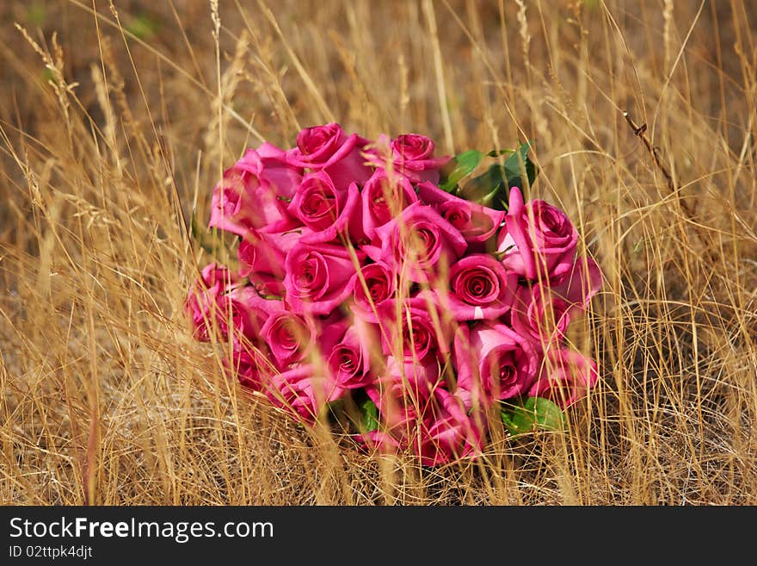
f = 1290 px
> Which of the two, the pink rose at (418, 243) or the brown twig at (667, 178), is further from the camera?
The brown twig
> Find the true width of the bouquet of pink roses at (396, 292).
237 millimetres
> I need the width of the pink rose at (418, 243).
58 millimetres
> need width of the brown twig at (667, 178)
5 millimetres
> What distance separates the green leaf at (501, 179) from the camera?
798 millimetres
> What's the spatial distance between the brown twig at (667, 178) and the green leaf at (501, 179)?
153 millimetres
